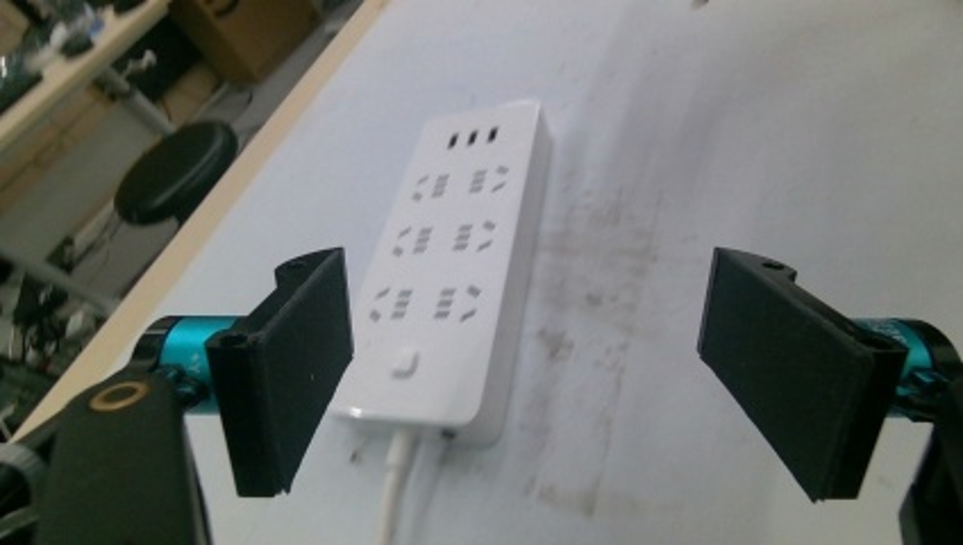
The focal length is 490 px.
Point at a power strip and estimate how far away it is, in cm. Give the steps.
Pixel: (448, 273)
Endpoints: (360, 298), (519, 336)
Size in the image = √((519 − 360)² + (336 − 298)²) = 163 px
Actual size ≈ 9.0 cm
Distance = focal length × actual size ÷ size in the image = 490 × 9.0 ÷ 163 = 27.1 cm
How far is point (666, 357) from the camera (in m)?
0.22
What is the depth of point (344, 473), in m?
0.25
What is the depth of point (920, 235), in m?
0.21
